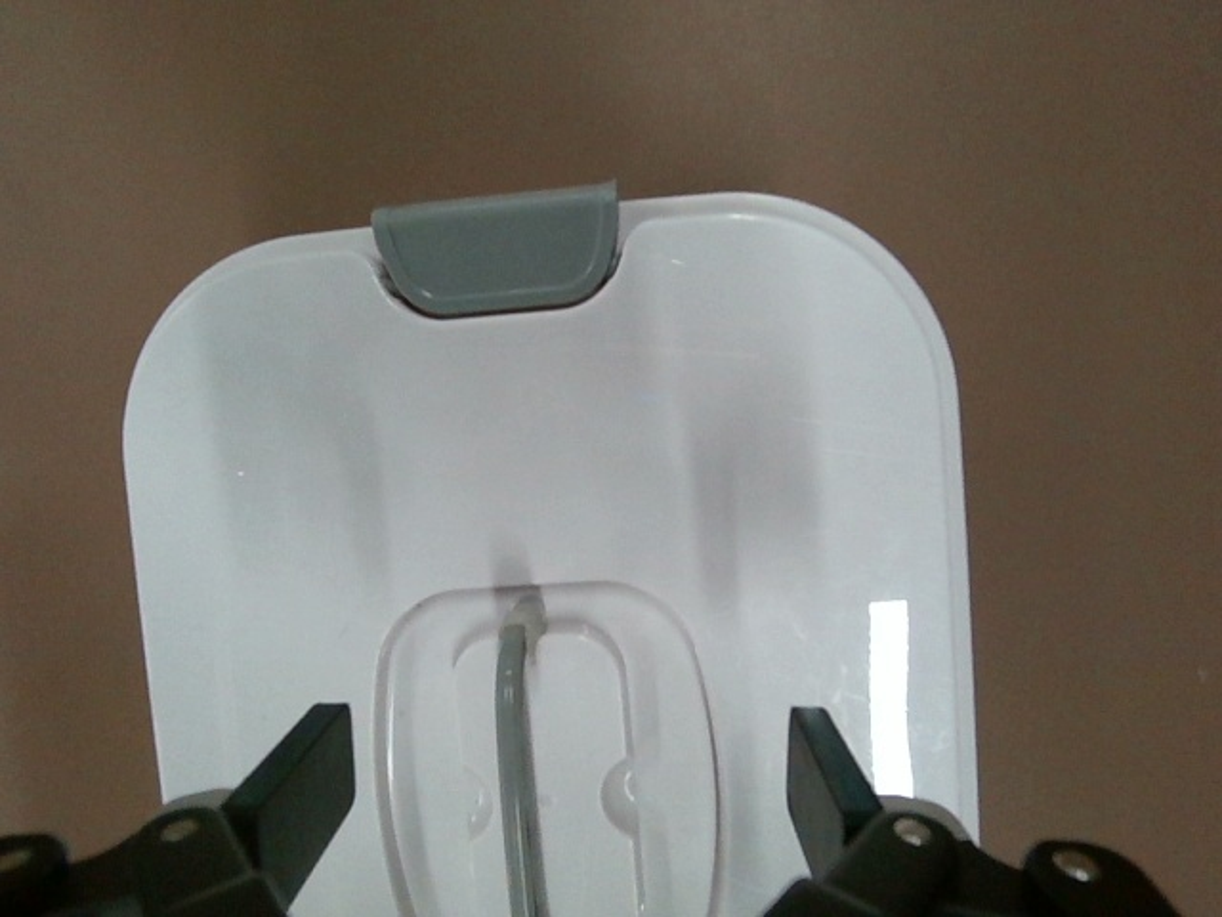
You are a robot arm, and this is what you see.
I'm about to grab the grey clip @ [516, 253]. How wide is it in cm?
2.9
Need to know how long the grey clip @ [516, 253] is before moving on. Use cm.
6.0
